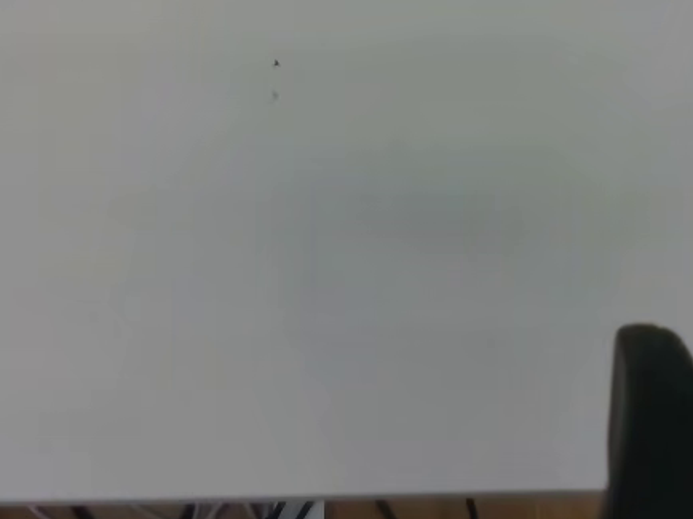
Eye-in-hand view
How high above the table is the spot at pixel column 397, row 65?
about 0.0 centimeters
